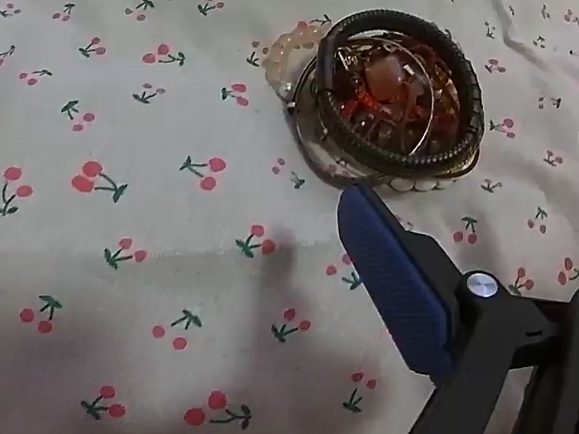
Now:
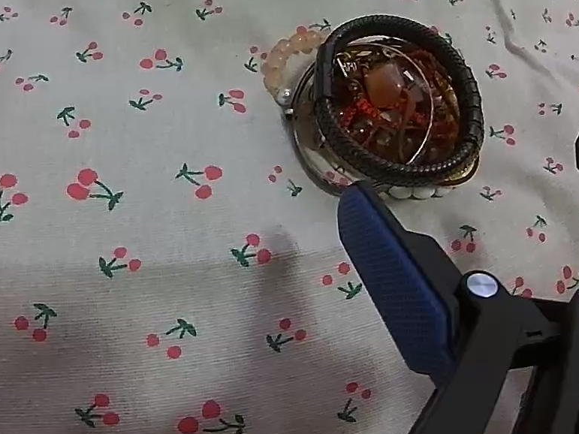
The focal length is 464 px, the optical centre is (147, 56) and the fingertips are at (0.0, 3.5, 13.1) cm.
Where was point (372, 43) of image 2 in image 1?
[372, 38]
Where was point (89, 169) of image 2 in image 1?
[94, 161]
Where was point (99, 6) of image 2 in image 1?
[102, 2]
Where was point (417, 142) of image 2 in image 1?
[418, 134]
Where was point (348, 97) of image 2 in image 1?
[350, 91]
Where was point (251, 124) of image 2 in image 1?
[254, 117]
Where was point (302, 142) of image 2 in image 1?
[304, 135]
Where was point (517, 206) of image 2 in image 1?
[518, 197]
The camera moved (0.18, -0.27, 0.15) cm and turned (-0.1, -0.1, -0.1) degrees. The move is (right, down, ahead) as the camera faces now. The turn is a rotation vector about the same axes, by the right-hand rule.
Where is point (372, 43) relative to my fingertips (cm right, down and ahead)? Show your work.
In image 1: (372, 38)
Lens distortion: too large to triangulate
Depth by eye ≈ 18.6 cm
Right of the camera ≈ 9.8 cm
Down from the camera ≈ -0.6 cm
Offset = (right, down, depth) - fingertips = (9.8, -0.6, 18.6) - (0.0, 3.5, 13.1) = (9.8, -4.1, 5.5) cm
Between the fingers? no
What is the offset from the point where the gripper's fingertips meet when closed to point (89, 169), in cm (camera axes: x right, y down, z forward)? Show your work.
In image 1: (94, 161)
Lens distortion: small
Corrected for the turn = (94, 161) rotated by (0.1, 0.1, 0.1) degrees = (95, 160)
Shift in y = 160 - 169 = -9 px, too small to triangulate
Depth by eye ≈ 15.7 cm
Right of the camera = (x - centre x) × depth / focal length = (89 - 147) × 15.7 / 464 = -2.0 cm
Down from the camera = (y - centre y) × depth / focal length = (169 - 56) × 15.7 / 464 = 3.8 cm
Offset = (right, down, depth) - fingertips = (-2.0, 3.8, 15.7) - (0.0, 3.5, 13.1) = (-2.0, 0.3, 2.6) cm
Between the fingers? no
